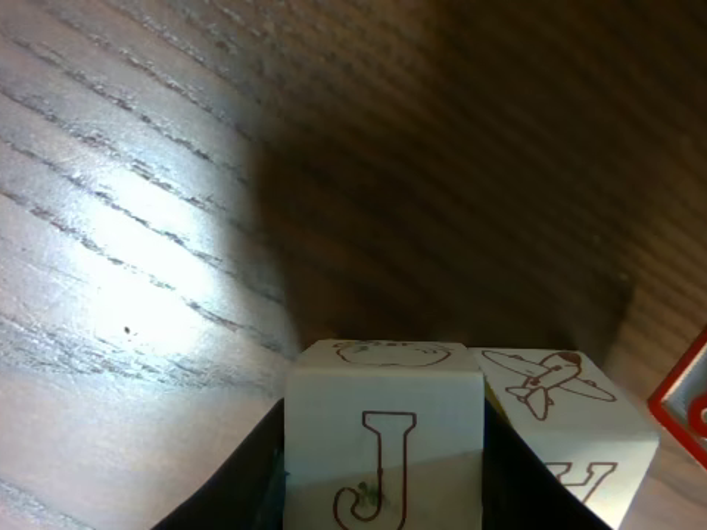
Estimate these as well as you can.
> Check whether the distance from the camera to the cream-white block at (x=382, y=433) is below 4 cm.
nope
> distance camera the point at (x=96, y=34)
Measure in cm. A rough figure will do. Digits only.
8
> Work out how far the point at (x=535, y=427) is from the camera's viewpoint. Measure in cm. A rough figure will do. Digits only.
9
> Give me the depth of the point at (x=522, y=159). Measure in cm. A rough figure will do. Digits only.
9
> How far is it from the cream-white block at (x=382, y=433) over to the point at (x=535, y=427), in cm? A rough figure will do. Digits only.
3
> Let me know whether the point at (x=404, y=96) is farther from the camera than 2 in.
yep
